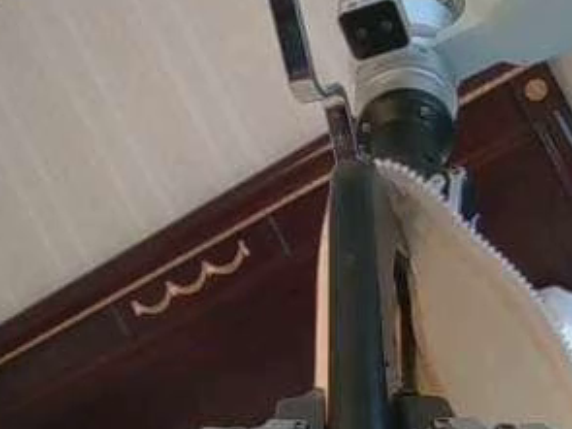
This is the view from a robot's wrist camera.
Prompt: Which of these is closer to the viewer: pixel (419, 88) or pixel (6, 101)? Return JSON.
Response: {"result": "pixel (419, 88)"}

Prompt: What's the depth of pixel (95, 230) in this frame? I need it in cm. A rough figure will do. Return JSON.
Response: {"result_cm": 199}

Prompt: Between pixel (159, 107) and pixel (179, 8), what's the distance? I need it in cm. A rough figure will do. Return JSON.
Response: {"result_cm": 24}

